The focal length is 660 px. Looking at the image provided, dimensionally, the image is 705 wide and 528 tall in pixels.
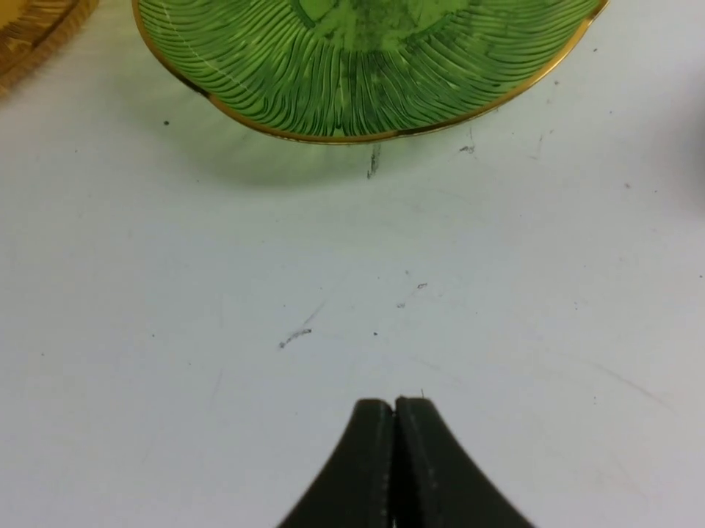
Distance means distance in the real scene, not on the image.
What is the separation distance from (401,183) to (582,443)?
0.14 meters

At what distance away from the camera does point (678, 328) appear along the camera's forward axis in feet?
0.92

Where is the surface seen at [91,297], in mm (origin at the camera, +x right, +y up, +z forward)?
(-135, -17, 350)

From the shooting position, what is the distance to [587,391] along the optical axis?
0.28 m

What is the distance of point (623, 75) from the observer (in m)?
0.32

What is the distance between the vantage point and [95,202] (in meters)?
0.37

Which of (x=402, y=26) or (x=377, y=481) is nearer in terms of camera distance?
(x=377, y=481)

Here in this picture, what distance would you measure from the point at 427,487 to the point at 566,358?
21.9 centimetres

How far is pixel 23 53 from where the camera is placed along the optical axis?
1.224 feet

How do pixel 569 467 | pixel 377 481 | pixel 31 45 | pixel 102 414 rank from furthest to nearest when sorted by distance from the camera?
pixel 31 45
pixel 102 414
pixel 569 467
pixel 377 481

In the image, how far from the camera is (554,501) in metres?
0.27

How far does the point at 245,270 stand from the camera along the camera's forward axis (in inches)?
13.15

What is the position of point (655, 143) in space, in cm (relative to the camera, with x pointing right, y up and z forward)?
(13.9, 5.5, 30.4)

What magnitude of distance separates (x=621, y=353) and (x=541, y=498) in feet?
0.23

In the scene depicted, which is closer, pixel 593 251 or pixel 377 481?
pixel 377 481

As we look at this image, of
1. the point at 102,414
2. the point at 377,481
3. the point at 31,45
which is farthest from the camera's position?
the point at 31,45

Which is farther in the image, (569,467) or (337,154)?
(337,154)

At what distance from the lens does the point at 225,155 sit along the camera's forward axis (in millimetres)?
355

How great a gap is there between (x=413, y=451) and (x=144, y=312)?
0.893 ft

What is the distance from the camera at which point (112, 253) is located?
355mm

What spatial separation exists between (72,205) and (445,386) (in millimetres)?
224

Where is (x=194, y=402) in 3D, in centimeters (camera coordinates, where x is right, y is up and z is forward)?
(-7.6, -6.6, 32.1)

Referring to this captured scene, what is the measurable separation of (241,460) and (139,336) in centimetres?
8.3
